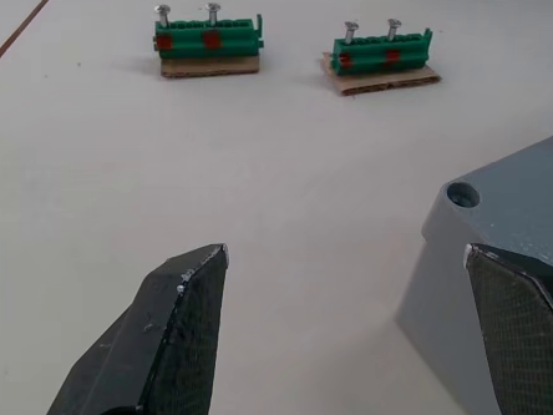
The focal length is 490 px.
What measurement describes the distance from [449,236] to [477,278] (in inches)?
0.75

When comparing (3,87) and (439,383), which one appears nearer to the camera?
(439,383)

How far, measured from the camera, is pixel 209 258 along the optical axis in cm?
8.7

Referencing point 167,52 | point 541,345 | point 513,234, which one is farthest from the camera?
point 167,52

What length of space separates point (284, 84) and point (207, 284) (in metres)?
0.155

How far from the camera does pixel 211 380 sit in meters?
0.082

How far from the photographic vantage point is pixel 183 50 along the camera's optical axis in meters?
0.219

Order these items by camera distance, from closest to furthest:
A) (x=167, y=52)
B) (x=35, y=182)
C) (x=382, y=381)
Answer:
(x=382, y=381)
(x=35, y=182)
(x=167, y=52)

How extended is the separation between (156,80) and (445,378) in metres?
0.166

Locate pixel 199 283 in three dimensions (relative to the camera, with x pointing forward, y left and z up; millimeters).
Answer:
(79, 12, -12)

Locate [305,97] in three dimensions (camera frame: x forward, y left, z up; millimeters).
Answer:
(216, -13, 48)

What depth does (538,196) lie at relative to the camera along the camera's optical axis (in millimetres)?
117

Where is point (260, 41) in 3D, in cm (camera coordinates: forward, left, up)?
(23.0, 0.7, 7.7)

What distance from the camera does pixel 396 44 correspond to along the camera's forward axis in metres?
0.219

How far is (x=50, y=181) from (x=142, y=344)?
0.131 meters

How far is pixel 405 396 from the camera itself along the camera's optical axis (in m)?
0.131

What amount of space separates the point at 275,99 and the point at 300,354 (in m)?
0.117

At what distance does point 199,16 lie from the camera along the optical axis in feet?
0.831

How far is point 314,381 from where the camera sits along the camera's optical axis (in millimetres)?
133

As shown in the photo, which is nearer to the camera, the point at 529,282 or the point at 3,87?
the point at 529,282

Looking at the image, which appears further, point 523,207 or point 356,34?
point 356,34

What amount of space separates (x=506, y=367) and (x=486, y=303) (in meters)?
0.012

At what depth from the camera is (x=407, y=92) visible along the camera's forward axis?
223 mm
